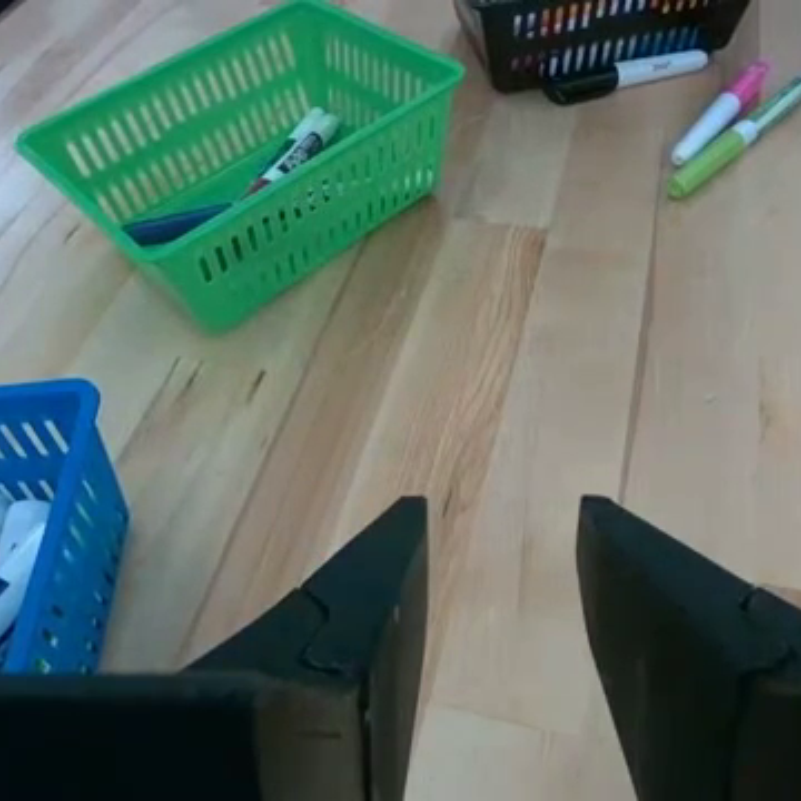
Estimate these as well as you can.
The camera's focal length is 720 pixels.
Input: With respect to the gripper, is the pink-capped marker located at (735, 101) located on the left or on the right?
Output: Right
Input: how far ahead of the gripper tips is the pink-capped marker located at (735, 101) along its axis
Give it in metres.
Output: Roughly 0.270 m
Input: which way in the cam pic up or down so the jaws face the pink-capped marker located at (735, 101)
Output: Up
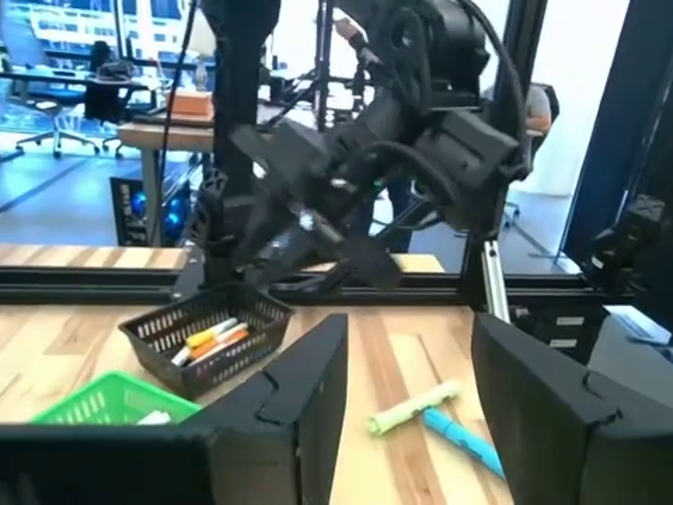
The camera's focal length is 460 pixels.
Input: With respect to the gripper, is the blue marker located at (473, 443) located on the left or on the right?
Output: Right
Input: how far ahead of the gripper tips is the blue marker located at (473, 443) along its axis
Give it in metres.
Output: Roughly 0.238 m
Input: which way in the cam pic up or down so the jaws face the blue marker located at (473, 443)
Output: Down
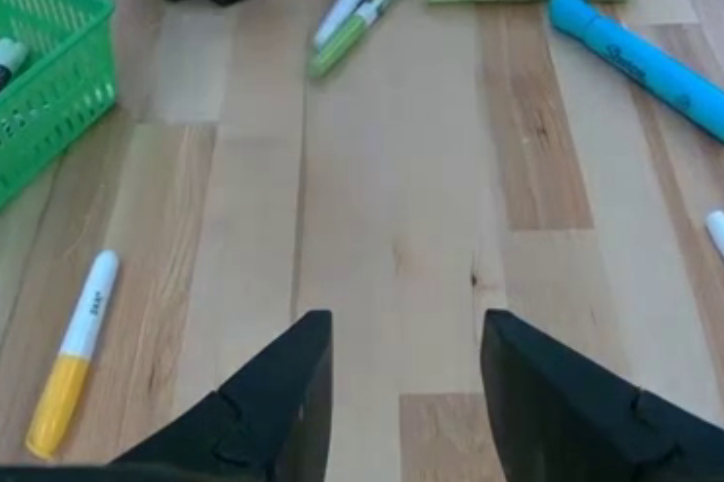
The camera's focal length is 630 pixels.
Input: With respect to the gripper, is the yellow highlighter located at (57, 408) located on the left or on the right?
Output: Left
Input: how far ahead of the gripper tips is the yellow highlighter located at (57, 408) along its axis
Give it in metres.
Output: Roughly 0.102 m
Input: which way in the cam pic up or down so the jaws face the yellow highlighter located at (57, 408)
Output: Down
